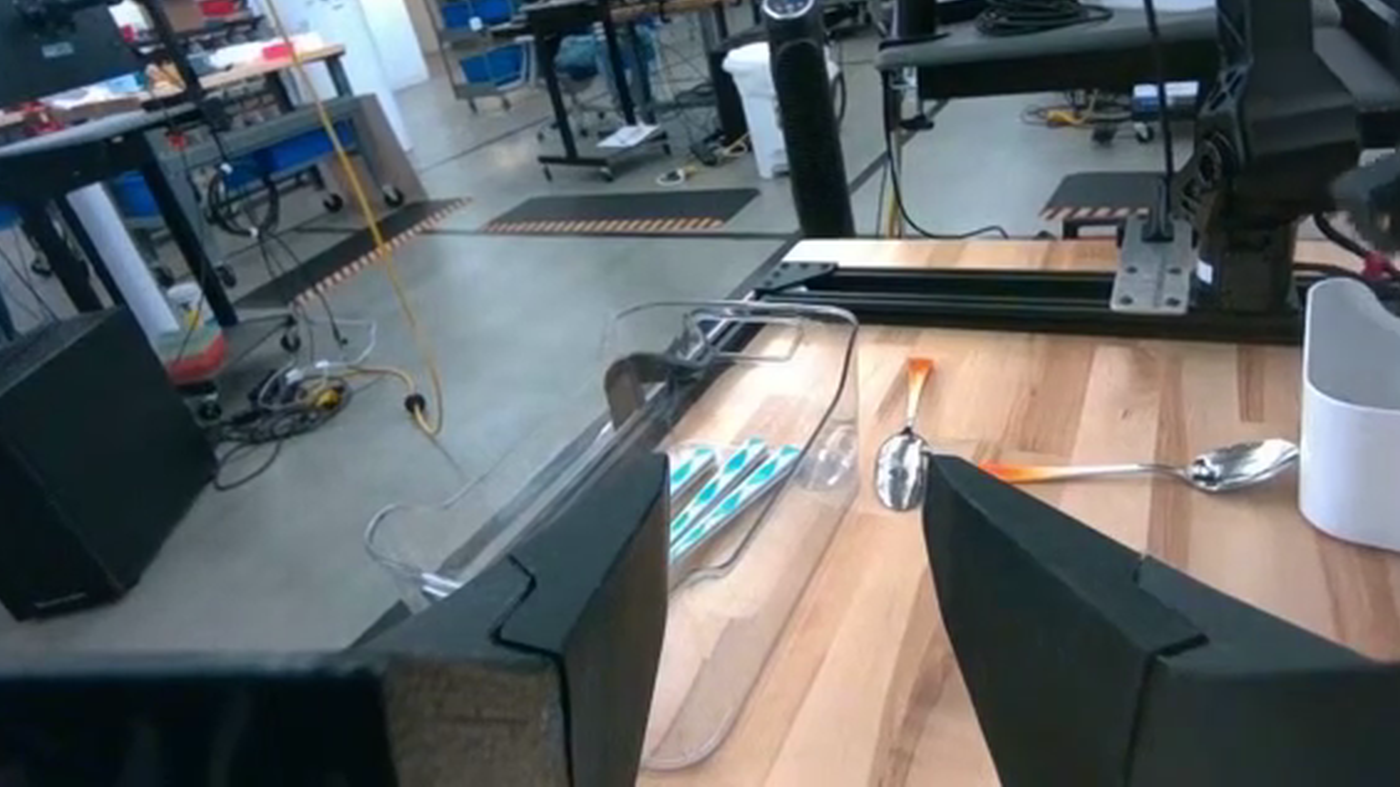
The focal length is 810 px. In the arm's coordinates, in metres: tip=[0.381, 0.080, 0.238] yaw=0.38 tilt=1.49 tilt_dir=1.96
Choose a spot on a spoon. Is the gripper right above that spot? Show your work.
Spoon: pixel (1242, 465)
Where the gripper would land: below the picture
Gap right in the picture ≈ 0.235 m
Gap up in the picture ≈ 0.276 m
Picture right, in the arm's axes = (cos(yaw), sin(yaw)) = (cos(0.38), sin(0.38)) = (0.929, 0.371)
Picture up, in the arm's axes = (-sin(yaw), cos(yaw)) = (-0.371, 0.929)
Move = gap right × picture right + gap up × picture up = 0.235 × (0.929, 0.371) + 0.276 × (-0.371, 0.929) = (0.116, 0.344) m
Target = tip + move = (0.381, 0.080) + (0.116, 0.344) = (0.497, 0.424) m
Distance to move = √(0.116² + 0.344²) = 0.363 m
Lined up (within 0.02 m)? 0.363 ≥ 0.02, so no
